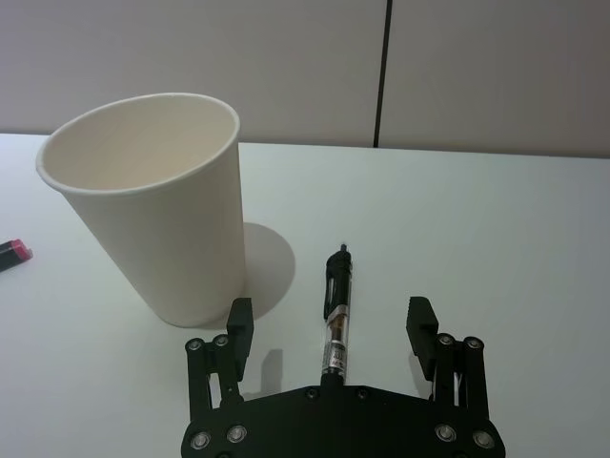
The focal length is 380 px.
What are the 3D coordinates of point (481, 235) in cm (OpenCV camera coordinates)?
(12.9, 0.4, 27.4)

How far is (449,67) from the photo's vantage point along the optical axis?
309 millimetres

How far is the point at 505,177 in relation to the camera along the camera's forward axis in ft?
1.059

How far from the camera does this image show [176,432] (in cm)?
18.3

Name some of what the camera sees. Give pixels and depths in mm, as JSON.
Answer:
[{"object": "pen holder", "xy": [152, 209], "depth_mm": 148}, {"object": "slim black pen", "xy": [338, 287], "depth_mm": 230}, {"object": "white table", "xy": [516, 218], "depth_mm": 285}]

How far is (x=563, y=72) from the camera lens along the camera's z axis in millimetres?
301

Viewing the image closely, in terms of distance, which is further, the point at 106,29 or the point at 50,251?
the point at 106,29

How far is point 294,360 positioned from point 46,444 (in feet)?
0.419

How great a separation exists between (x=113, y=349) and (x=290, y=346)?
10.3cm

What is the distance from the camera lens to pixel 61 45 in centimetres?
34.0

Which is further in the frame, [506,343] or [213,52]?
[213,52]

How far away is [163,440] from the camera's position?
181 millimetres

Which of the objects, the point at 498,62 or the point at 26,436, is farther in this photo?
the point at 498,62

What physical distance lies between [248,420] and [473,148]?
0.334 meters

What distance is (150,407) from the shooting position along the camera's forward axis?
0.630 feet

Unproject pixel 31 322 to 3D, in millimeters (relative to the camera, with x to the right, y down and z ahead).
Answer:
(-172, 59, 231)

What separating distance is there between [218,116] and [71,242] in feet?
0.581

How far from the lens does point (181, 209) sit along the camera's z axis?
0.509 feet
